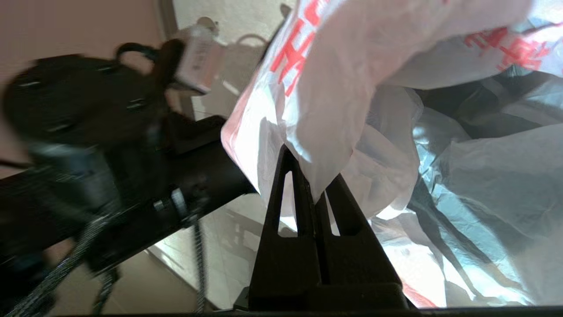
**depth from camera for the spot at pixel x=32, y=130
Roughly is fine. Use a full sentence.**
The z-distance from the camera to the spot at pixel x=32, y=130 is 11 centimeters.

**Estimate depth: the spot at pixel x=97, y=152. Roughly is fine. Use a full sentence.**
From the lens, the spot at pixel x=97, y=152 is about 11 centimeters away.

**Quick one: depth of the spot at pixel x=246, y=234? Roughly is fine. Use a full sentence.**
The distance between the lens and the spot at pixel x=246, y=234 is 83 centimeters.

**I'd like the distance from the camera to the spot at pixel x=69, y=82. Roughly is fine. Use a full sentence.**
Seen from the camera, the spot at pixel x=69, y=82 lies at a depth of 12 centimeters.

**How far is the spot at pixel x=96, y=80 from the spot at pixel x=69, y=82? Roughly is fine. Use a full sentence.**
Measured point to point, the spot at pixel x=96, y=80 and the spot at pixel x=69, y=82 are 1 centimeter apart.

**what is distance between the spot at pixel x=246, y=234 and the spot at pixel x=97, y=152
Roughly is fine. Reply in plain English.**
Straight-line distance, the spot at pixel x=246, y=234 to the spot at pixel x=97, y=152: 75 centimeters.

